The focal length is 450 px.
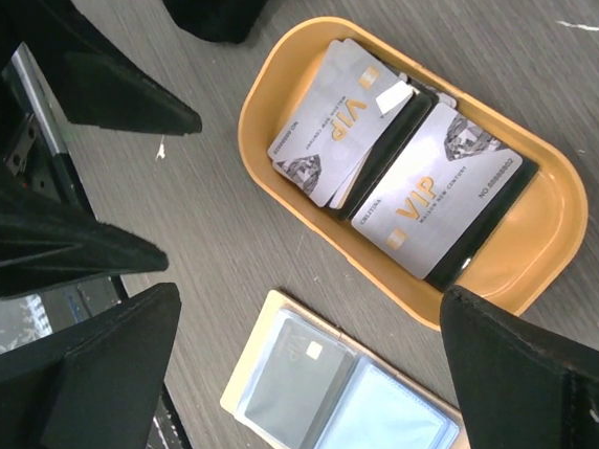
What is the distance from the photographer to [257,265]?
1.063ft

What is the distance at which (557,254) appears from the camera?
0.209m

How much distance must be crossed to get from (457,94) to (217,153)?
18.3 cm

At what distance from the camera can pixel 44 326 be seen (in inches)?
17.78

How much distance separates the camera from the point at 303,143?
27.8 cm

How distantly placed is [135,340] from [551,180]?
20.7cm

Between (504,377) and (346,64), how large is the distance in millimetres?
208

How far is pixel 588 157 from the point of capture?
0.724ft

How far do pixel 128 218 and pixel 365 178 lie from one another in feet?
0.737

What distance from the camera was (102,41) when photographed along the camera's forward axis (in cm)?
22.5

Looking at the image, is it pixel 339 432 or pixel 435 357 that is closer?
pixel 435 357

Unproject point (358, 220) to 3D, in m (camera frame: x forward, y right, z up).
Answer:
(0.266, 0.035, 0.002)

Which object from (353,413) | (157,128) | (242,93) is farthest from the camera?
(242,93)

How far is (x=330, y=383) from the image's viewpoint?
0.289 m

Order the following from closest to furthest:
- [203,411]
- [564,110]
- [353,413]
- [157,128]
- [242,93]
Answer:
[564,110] < [157,128] < [353,413] < [242,93] < [203,411]

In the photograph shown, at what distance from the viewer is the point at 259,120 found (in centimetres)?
28.2

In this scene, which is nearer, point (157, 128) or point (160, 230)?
point (157, 128)

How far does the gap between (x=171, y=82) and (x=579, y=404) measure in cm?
35.1

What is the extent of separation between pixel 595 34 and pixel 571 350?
19.9 centimetres

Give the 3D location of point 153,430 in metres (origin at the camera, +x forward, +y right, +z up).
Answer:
(0.387, -0.126, -0.178)

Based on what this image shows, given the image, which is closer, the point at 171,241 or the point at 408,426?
the point at 408,426

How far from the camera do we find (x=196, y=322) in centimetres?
35.6

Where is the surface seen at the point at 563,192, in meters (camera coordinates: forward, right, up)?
(0.219, 0.131, 0.016)
